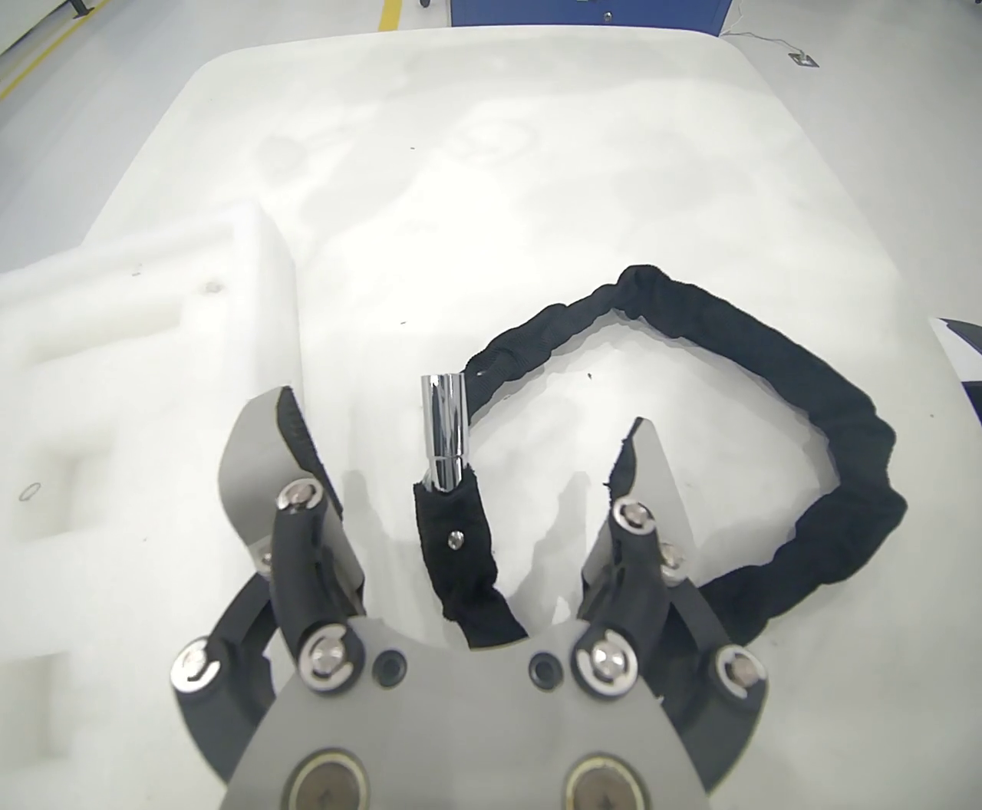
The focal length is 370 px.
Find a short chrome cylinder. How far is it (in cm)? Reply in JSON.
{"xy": [444, 415], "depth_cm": 12.5}
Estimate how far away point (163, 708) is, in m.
0.112
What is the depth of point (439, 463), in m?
0.126
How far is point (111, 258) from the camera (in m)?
0.205
